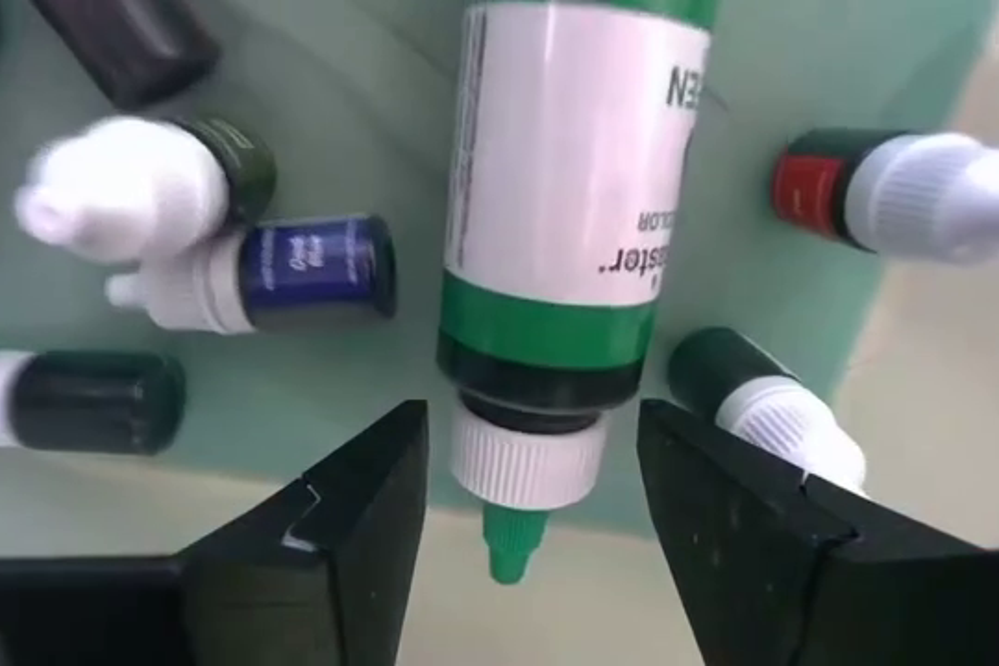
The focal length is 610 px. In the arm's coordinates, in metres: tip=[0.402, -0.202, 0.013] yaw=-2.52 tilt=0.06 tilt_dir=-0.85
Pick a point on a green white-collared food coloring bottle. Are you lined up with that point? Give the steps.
Green white-collared food coloring bottle: pixel (579, 74)
Where the gripper would land: (548, 433)
Error right in the picture: about 0.001 m
Error up in the picture: about 0.058 m
Picture right, in the arm's axes = (cos(yaw), sin(yaw)) = (cos(-2.52), sin(-2.52)) = (-0.813, -0.582)
Picture up, in the arm's axes = (-sin(yaw), cos(yaw)) = (0.582, -0.813)
Move = error right * picture right + error up * picture up = 0.001 * (-0.813, -0.582) + 0.058 * (0.582, -0.813) = (0.033, -0.048) m
Target = tip + move = (0.402, -0.202) + (0.033, -0.048) = (0.435, -0.250) m
Distance to move = sqrt(0.033^2 + (-0.048)^2) = 0.058 m
Lined up (within 0.02 m)? 0.058 >= 0.02, so no
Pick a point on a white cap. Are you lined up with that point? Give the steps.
White cap: pixel (124, 195)
Where the gripper would land: (548, 433)
Error right in the picture: about -0.053 m
Error up in the picture: about 0.044 m
Picture right, in the arm's axes = (cos(yaw), sin(yaw)) = (cos(-2.52), sin(-2.52)) = (-0.813, -0.582)
Picture up, in the arm's axes = (-sin(yaw), cos(yaw)) = (0.582, -0.813)
Move = error right * picture right + error up * picture up = -0.053 * (-0.813, -0.582) + 0.044 * (0.582, -0.813) = (0.069, -0.005) m
Target = tip + move = (0.402, -0.202) + (0.069, -0.005) = (0.471, -0.207) m
Distance to move = sqrt(0.069^2 + (-0.005)^2) = 0.069 m
Lined up (within 0.02 m)? 0.069 >= 0.02, so no
